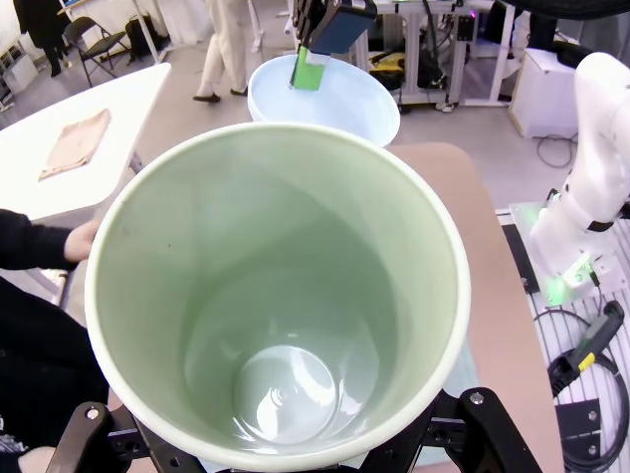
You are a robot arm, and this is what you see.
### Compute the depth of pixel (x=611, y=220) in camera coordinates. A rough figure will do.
About 45 centimeters from the camera.

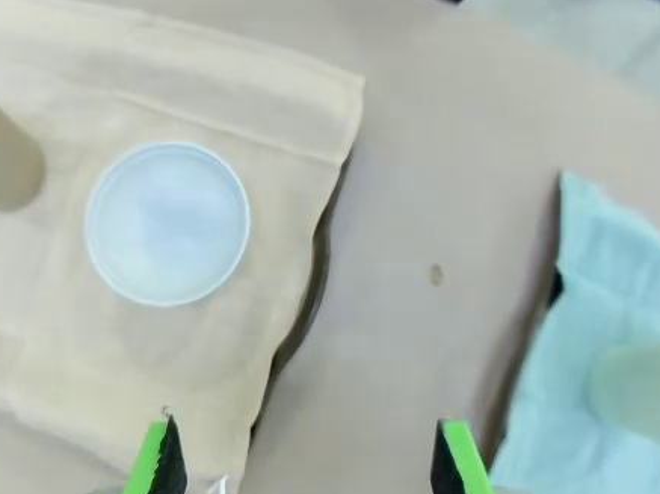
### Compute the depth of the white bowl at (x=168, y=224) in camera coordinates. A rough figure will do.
About 40 centimeters from the camera.

